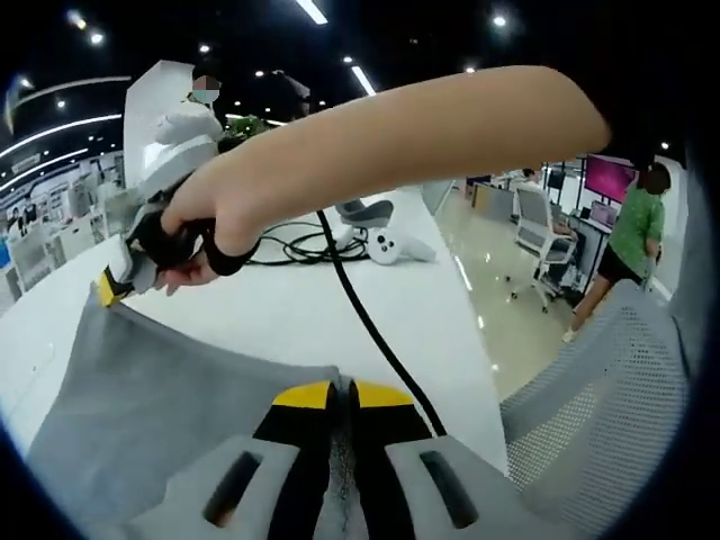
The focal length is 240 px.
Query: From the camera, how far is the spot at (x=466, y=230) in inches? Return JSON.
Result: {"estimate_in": 142.1}
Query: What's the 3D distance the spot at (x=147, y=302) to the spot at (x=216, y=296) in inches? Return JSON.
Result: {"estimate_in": 5.4}
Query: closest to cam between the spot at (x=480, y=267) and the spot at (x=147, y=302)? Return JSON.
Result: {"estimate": "spot at (x=147, y=302)"}
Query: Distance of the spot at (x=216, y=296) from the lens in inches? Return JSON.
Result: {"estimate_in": 12.8}
